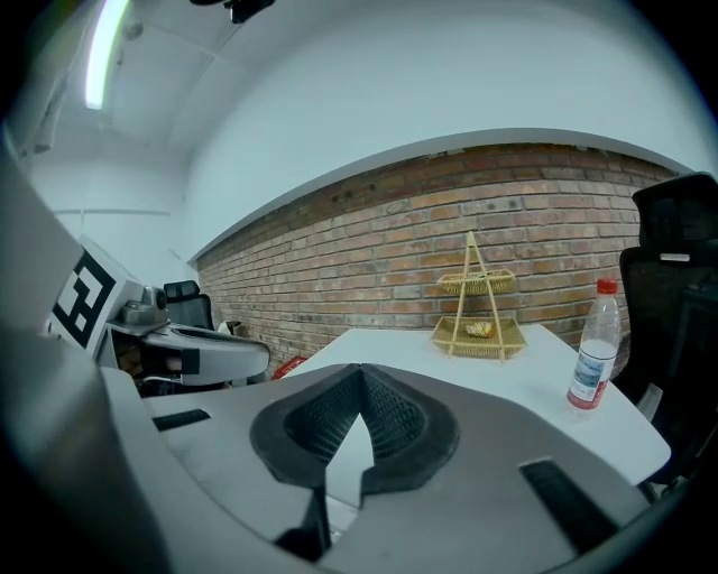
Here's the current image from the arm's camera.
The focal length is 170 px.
### The spot at pixel <246, 262> or the spot at pixel <490, 316>, which one's closer?
Between the spot at pixel <490, 316> and the spot at pixel <246, 262>, the one closer to the camera is the spot at pixel <490, 316>.

### What's the distance from my viewpoint to the spot at pixel <282, 207>? Answer in m. A rough figure will do.
In camera coordinates, the spot at pixel <282, 207> has a depth of 0.92 meters.

### closer to camera: the spot at pixel <384, 168> or the spot at pixel <240, 322>?
Depth-wise, of the spot at pixel <384, 168> and the spot at pixel <240, 322>, the nearer is the spot at pixel <384, 168>.

### what depth is the spot at pixel <370, 340> at
Answer in m. A rough figure will do.
The image puts the spot at pixel <370, 340> at a depth of 0.63 meters.

